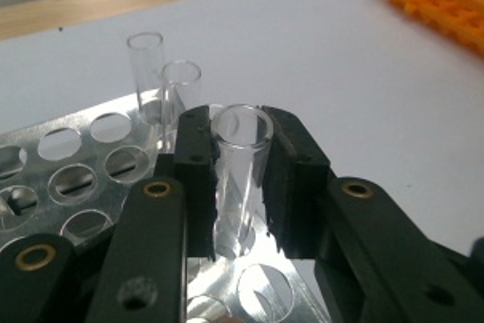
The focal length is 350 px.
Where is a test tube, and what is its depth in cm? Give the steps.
Location: (240, 123)
Edge pixels: (242, 104), (242, 255)
Span in the image = 255 - 104 = 151 px
True span: about 4.7 cm
Depth = focal length * true span / span in the image = 350 * 4.7 / 151 = 10.9 cm
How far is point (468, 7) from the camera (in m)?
0.322
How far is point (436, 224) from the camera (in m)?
0.216
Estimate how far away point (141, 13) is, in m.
0.361
